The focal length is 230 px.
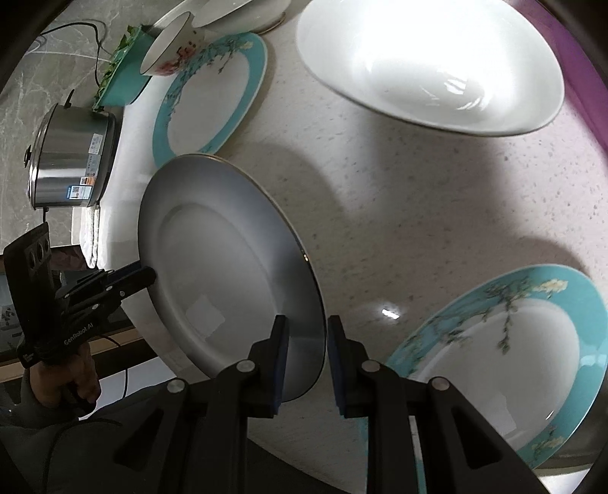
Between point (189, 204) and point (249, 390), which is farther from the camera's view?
point (189, 204)

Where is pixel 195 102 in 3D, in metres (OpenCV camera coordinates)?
(-0.116, -0.172, 0.190)

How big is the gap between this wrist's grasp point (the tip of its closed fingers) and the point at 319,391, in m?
0.066

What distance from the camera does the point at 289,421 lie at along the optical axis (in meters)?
0.171

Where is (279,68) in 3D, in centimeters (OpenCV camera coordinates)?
(-1.9, -15.5, 13.9)

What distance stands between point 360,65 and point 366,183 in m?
0.086

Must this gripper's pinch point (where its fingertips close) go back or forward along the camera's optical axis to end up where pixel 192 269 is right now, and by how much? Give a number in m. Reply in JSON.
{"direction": "forward", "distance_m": 0.027}

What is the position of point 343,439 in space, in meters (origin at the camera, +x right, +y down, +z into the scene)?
(0.032, 0.141, 0.149)

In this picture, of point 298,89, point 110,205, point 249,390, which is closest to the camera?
point 249,390

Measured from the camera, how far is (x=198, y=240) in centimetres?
14.4

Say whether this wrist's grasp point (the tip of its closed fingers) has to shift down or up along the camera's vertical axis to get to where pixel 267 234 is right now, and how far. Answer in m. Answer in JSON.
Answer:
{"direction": "up", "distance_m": 0.050}

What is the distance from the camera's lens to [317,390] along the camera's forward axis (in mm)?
158

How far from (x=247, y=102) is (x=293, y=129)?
52 millimetres

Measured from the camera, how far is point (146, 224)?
0.535 ft

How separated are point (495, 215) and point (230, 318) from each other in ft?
0.562

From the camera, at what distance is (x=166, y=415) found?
4.9 cm

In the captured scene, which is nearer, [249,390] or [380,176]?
[249,390]

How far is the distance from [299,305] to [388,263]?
0.176 ft

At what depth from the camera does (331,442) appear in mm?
155

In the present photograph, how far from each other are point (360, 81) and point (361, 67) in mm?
13

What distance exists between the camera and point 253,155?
15.9 centimetres

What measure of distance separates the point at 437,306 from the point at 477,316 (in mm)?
24

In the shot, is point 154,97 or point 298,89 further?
point 154,97

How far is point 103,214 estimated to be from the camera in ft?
1.167

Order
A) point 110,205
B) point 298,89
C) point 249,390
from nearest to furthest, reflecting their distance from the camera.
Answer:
point 249,390
point 298,89
point 110,205

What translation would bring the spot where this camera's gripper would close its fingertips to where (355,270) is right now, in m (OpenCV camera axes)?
(0.028, -0.033, 0.004)

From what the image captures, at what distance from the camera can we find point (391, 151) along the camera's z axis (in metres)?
0.113
